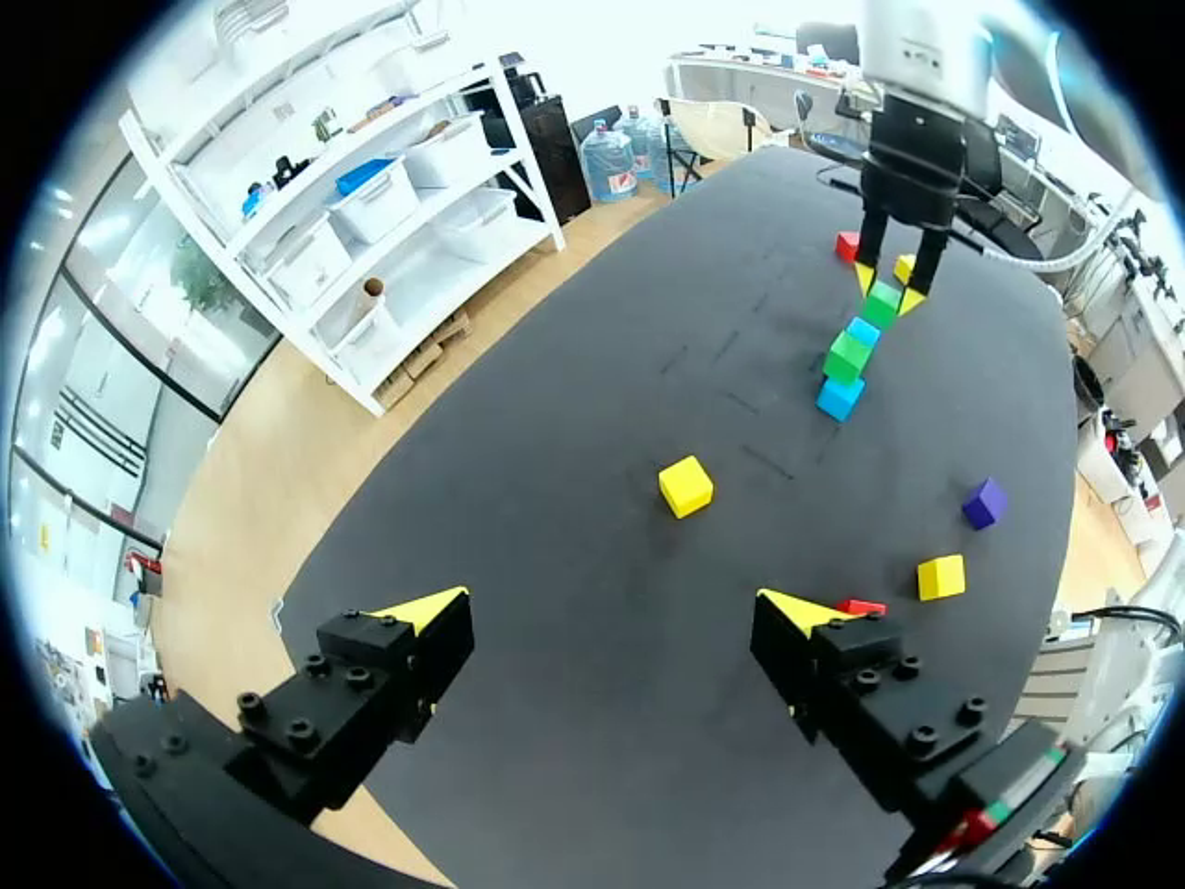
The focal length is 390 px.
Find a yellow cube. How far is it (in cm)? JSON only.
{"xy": [686, 482], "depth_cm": 27.7}
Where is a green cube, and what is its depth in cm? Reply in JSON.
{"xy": [845, 362], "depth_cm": 26.4}
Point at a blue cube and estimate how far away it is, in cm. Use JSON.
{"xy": [837, 399], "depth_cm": 28.6}
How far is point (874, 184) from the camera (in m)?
0.158
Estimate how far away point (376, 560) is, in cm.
32.9
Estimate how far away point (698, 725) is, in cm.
22.5
